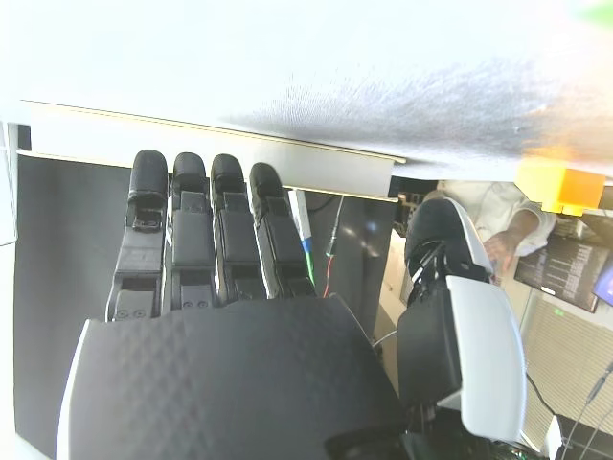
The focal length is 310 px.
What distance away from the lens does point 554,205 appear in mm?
150

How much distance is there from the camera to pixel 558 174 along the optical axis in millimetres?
146

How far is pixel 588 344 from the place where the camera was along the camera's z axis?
1.514m

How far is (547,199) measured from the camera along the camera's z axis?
0.152 m

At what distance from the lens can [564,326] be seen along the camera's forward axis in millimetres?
1620
